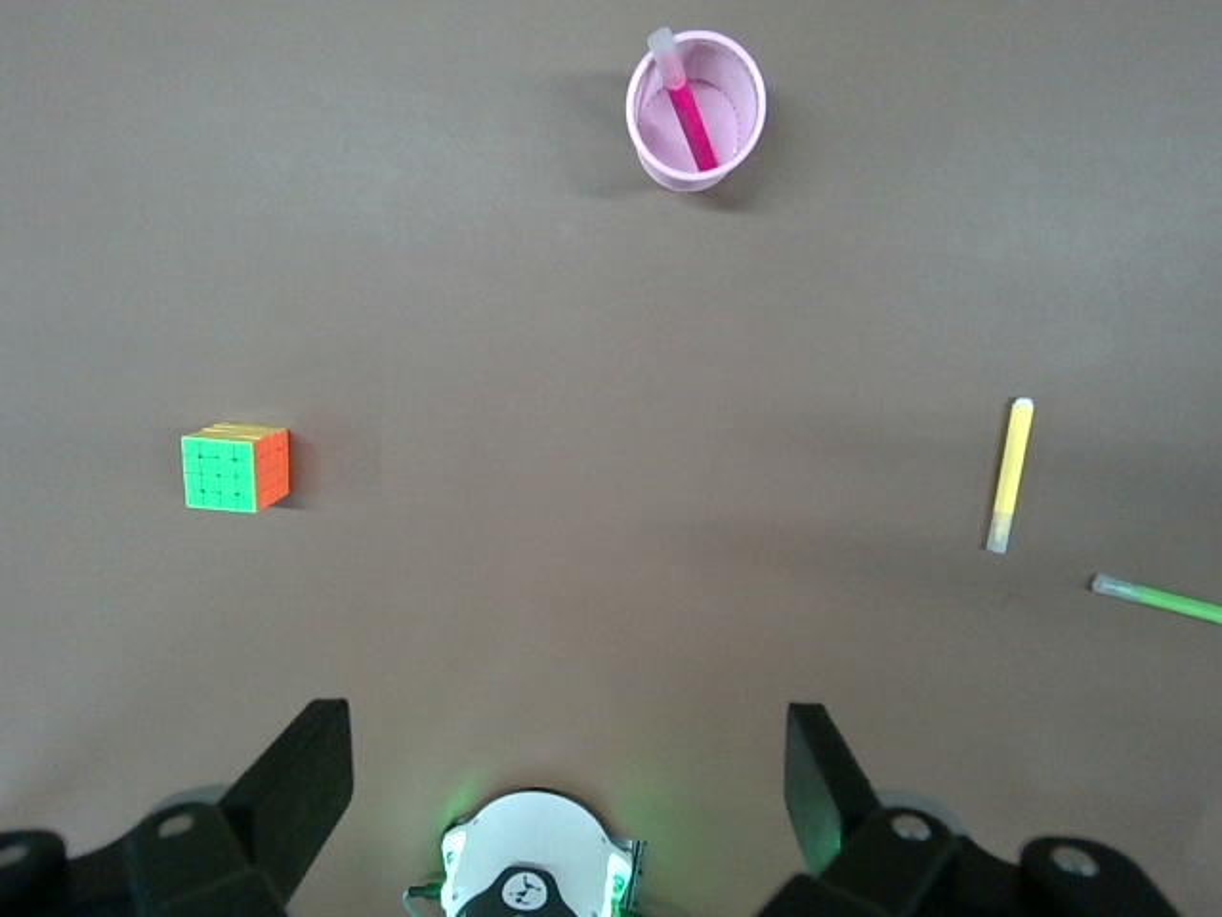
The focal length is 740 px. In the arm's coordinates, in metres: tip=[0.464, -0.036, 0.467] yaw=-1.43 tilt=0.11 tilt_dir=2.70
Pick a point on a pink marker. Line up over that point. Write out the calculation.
Pink marker: at (663, 48)
Spot straight below the gripper: (638, 440)
Gap right in the image: about 0.025 m
Gap up in the image: about 0.262 m
Image right, in the arm's axes = (cos(yaw), sin(yaw)) = (cos(-1.43), sin(-1.43)) = (0.140, -0.990)
Image up, in the arm's axes = (-sin(yaw), cos(yaw)) = (0.990, 0.140)
Move = gap right * image right + gap up * image up = 0.025 * (0.140, -0.990) + 0.262 * (0.990, 0.140) = (0.263, 0.012) m
Goal = tip + move = (0.464, -0.036) + (0.263, 0.012) = (0.727, -0.024) m
Distance to move = sqrt(0.263^2 + 0.012^2) = 0.263 m
Lined up to begin with (within 0.02 m)? 0.263 >= 0.02, so no
